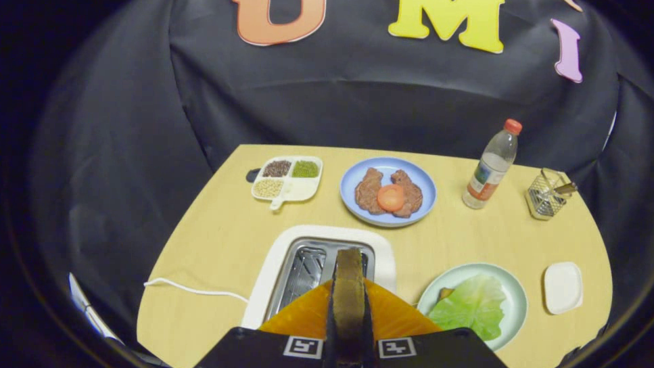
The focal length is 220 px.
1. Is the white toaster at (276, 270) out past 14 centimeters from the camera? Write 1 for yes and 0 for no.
1
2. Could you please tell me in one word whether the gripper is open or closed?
Closed
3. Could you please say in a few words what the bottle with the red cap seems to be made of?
Clear plastic
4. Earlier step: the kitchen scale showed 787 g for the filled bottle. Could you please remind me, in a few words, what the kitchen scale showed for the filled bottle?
787 g
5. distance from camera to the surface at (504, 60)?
approximately 37.0 centimeters
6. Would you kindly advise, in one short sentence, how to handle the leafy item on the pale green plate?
Grip it gently so the leaf doesn't tear.
